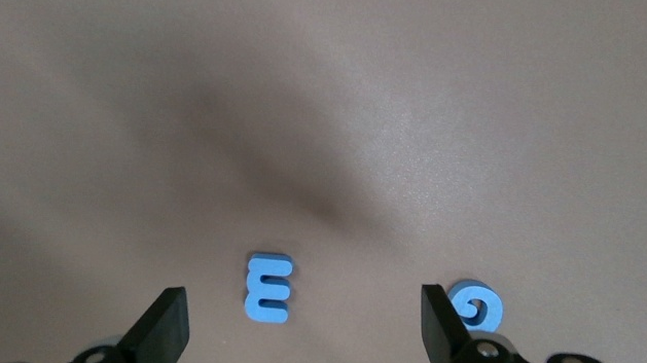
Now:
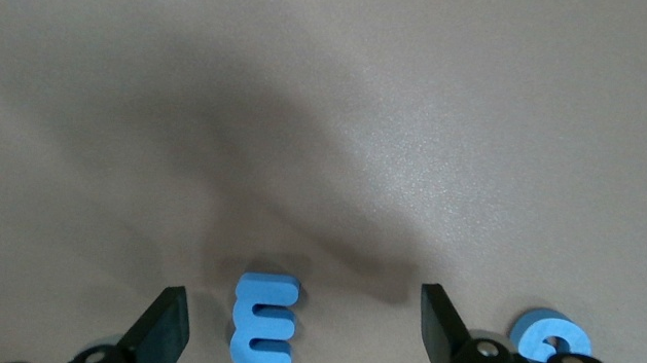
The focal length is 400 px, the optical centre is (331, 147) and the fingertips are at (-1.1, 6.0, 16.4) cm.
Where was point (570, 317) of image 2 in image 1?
[489, 286]
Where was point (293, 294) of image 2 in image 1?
[289, 268]
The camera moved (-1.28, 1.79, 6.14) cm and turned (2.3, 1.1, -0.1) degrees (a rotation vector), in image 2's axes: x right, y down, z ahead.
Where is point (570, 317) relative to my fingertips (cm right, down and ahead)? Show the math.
Match in image 1: (489, 286)
Lens distortion: small
With the camera's turn undone = (489, 286) rotated by (-2.3, -1.1, 0.1) degrees = (482, 303)
Disparity in x = 482 - 570 = -88 px
Pixels from centre = 482 - 331 = 151 px
Depth = (focal length · move right - pixels from centre · move ahead) / disparity = (400 · (-1.28) - 151 · 6.14) / (-88) = (-512 - 927.14) / (-88) = -1439.14 / (-88) = 16.4 cm
Right of the camera ≈ 9.9 cm
Down from the camera ≈ 7.1 cm
From the fingertips = (right, down, depth) - fingertips = (9.9, 7.1, 16.4) - (-1.1, 6.0, 16.4) = (11.0, 1.1, 0.0) cm
Between the fingers? no
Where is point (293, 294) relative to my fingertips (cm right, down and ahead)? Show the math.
Match in image 1: (289, 268)
Lens distortion: small
With the camera's turn undone = (289, 268) rotated by (-2.3, -1.1, 0.1) degrees = (280, 286)
Disparity in x = 280 - 293 = -13 px
Pixels from centre = 280 - 331 = -51 px
Depth = (focal length · move right - pixels from centre · move ahead) / disparity = (400 · (-1.28) - (-51) · 6.14) / (-13) = (-512 - (-313.14)) / (-13) = -198.86 / (-13) = 15.3 cm
Right of the camera = (x - centre x) · depth / focal length = (293 - 331) · 15.3 / 400 = -1.5 cm
Down from the camera = (y - centre y) · depth / focal length = (294 - 147) · 15.3 / 400 = 5.6 cm
From the fingertips = (right, down, depth) - fingertips = (-1.5, 5.6, 15.3) - (-1.1, 6.0, 16.4) = (-0.4, -0.4, -1.1) cm
Between the fingers? yes
